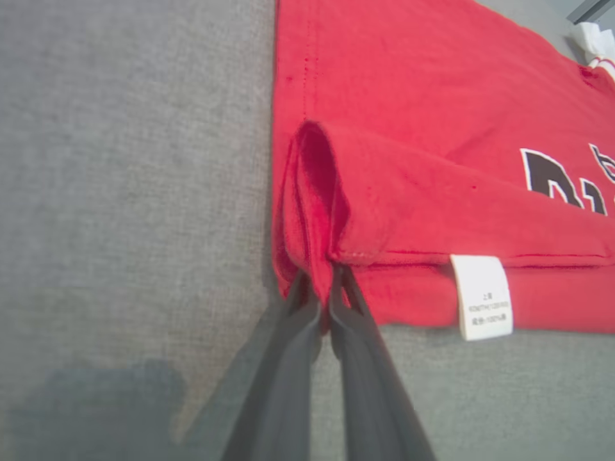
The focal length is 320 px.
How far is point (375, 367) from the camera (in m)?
0.065
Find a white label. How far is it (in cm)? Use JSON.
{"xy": [487, 315], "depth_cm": 12.4}
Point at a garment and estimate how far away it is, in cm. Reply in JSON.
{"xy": [467, 146], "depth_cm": 16.2}
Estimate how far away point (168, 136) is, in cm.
10.3
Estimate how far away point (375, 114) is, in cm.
14.2
